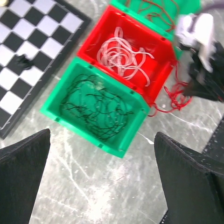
fingertip advance needed to reach the chessboard at <2, 56>: 246 mm
the chessboard at <2, 56> left or right of hand: left
